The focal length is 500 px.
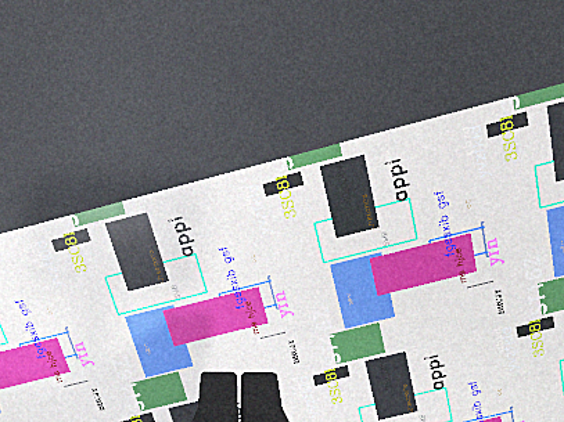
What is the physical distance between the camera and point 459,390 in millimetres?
242

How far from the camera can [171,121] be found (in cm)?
19.4

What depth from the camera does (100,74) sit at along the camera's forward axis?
0.611ft

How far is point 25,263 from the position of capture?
0.664ft

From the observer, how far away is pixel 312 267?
21.8cm

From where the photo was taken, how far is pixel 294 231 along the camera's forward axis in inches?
8.36
